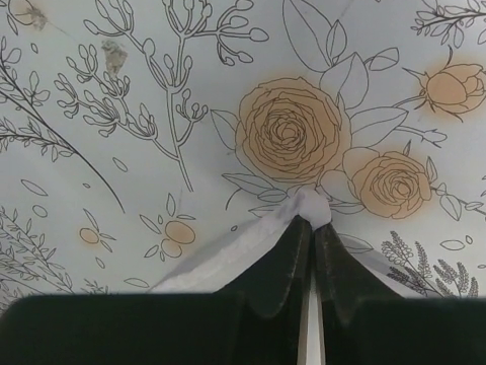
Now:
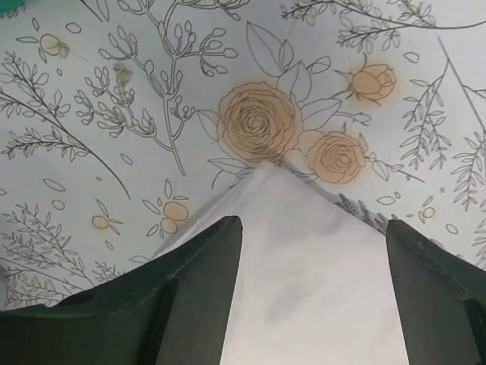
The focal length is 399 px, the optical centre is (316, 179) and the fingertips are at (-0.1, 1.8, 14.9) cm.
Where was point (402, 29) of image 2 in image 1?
out of view
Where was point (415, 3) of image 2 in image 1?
out of view
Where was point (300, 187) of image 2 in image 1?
[339, 219]
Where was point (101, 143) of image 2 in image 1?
[89, 142]
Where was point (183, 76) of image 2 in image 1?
[194, 63]
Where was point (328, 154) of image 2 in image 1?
[382, 181]
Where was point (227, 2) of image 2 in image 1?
out of view
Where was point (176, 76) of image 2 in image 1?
[184, 63]
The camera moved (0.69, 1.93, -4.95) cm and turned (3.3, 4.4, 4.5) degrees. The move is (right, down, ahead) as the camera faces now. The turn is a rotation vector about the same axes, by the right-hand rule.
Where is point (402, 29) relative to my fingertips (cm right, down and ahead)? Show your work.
Same point in image 1: out of view, so can't triangulate
Depth by eye ≈ 16.9 cm
Right of the camera = (x - centre x) × depth / focal length = (402 - 316) × 16.9 / 399 = 3.6 cm
Down from the camera = (y - centre y) × depth / focal length = (29 - 179) × 16.9 / 399 = -6.4 cm
Offset = (right, down, depth) - fingertips = (3.6, -6.4, 16.9) - (-0.1, 1.8, 14.9) = (3.7, -8.2, 2.0) cm
Would the fingertips close on that exact spot? no
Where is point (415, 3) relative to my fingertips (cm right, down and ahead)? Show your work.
Same point in image 1: out of view, so can't triangulate
Depth by eye ≈ 16.5 cm
Right of the camera = (x - centre x) × depth / focal length = (415 - 316) × 16.5 / 399 = 4.1 cm
Down from the camera = (y - centre y) × depth / focal length = (3 - 179) × 16.5 / 399 = -7.3 cm
Offset = (right, down, depth) - fingertips = (4.1, -7.3, 16.5) - (-0.1, 1.8, 14.9) = (4.2, -9.1, 1.6) cm
Would the fingertips close on that exact spot? no
